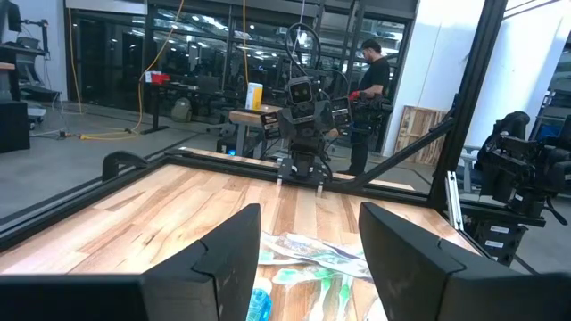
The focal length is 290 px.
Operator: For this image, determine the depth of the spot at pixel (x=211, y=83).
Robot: That's 450.7 centimeters.
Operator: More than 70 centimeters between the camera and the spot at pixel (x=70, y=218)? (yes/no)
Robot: No.
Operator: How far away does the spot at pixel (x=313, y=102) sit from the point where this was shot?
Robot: About 61.0 centimeters from the camera.
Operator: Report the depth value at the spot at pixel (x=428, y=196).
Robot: Looks like 76.6 centimeters.
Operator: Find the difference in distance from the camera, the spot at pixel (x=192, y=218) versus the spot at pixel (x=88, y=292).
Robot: Around 47.9 centimeters deeper.
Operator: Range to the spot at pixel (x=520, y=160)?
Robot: That's 70.9 centimeters.
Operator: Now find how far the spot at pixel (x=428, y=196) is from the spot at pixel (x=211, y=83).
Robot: Around 426.7 centimeters.
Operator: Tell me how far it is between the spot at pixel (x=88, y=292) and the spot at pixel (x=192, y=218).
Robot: Just about 50.8 centimeters.
